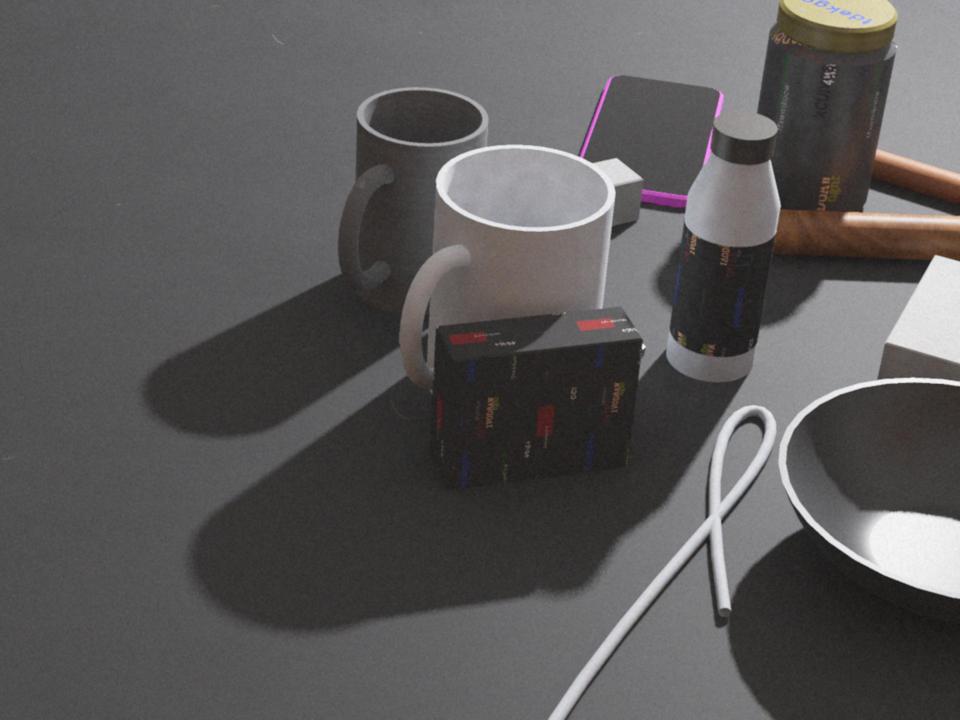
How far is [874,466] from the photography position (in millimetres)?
855

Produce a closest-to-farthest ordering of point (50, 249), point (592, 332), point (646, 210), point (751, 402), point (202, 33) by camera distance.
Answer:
point (592, 332)
point (751, 402)
point (50, 249)
point (646, 210)
point (202, 33)

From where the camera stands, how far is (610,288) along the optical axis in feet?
3.274

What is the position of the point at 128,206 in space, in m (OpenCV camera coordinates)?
(-0.196, -0.085, 1.040)

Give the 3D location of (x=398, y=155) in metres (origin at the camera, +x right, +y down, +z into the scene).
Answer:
(-0.040, -0.100, 0.915)

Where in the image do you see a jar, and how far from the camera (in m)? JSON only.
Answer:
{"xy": [827, 98], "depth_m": 1.023}

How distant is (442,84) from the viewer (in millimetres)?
1196

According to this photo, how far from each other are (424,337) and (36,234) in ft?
0.746

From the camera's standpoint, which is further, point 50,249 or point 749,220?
point 50,249

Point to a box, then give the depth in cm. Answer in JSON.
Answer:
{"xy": [534, 396], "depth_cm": 82.6}

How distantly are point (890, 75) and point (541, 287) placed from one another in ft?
0.998

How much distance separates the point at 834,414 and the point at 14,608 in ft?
1.210

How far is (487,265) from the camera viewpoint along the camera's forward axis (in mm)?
840

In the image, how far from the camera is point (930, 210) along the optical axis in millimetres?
1093

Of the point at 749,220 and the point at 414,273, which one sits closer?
the point at 749,220

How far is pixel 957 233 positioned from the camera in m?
1.026

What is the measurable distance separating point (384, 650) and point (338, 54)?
57.1 centimetres

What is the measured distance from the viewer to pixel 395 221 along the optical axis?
935 mm

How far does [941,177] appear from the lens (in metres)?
1.095
